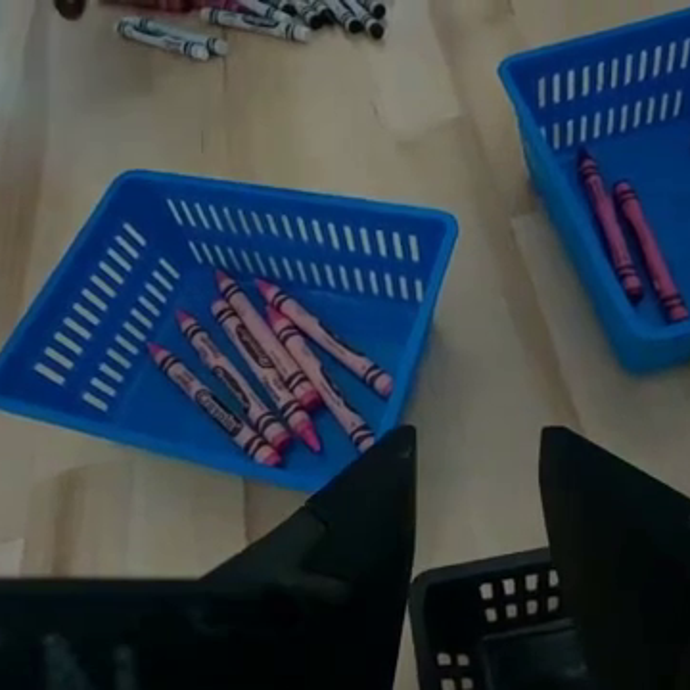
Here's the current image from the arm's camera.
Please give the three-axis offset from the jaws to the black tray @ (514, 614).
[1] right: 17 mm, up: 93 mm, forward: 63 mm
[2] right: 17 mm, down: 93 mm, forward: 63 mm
2
